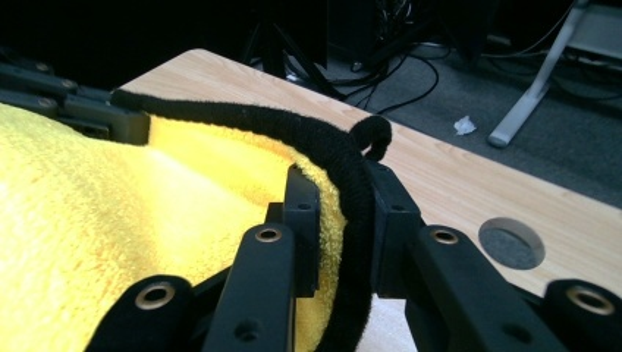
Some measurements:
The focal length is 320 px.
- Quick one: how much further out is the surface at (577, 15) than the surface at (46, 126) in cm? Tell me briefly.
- Roughly 93.8 cm.
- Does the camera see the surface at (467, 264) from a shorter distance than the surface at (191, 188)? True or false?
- true
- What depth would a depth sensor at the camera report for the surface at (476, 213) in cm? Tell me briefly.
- Close to 28.7 cm.
